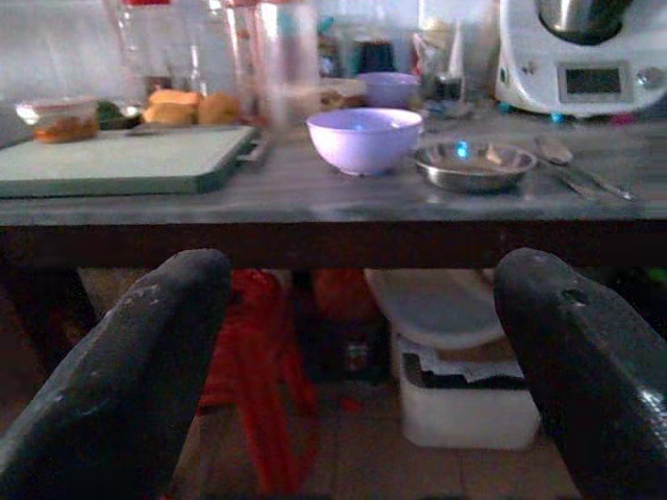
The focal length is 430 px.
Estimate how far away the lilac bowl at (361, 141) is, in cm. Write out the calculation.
Actual span ≈ 12.2 cm
Opposite edges: (312, 141), (418, 141)
Span in the image = 418 − 312 = 106 px
Depth = focal length × actual span ÷ span in the image = 430 × 12.2 ÷ 106 = 49.5 cm
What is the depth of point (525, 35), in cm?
75.9
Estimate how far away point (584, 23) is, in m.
0.742
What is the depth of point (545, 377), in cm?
7.7
